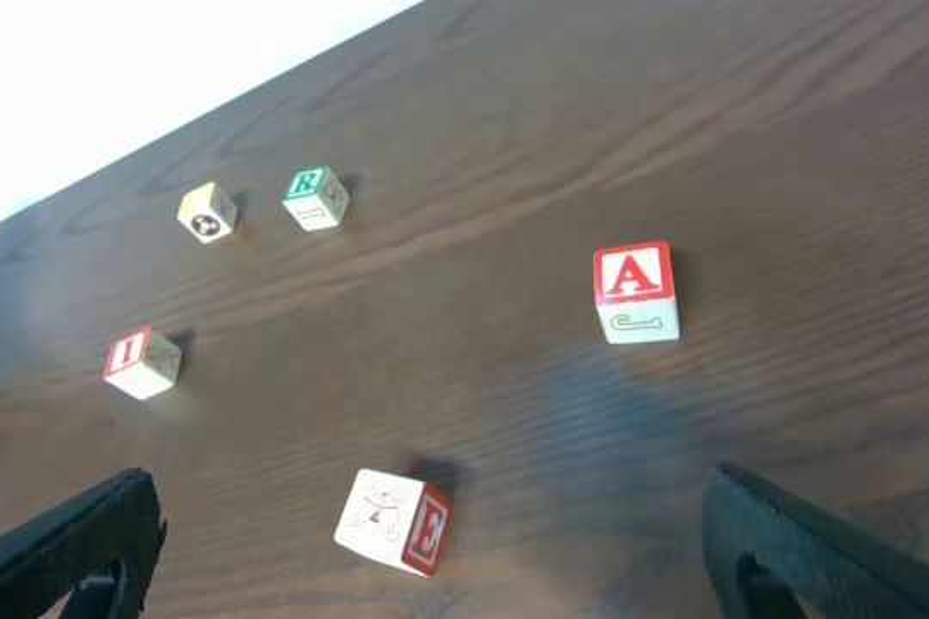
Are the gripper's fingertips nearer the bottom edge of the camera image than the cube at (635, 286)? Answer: yes
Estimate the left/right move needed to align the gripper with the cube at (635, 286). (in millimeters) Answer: right 84 mm
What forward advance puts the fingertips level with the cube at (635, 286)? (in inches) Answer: roughly 5.3 in
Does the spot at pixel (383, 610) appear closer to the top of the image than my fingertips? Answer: no
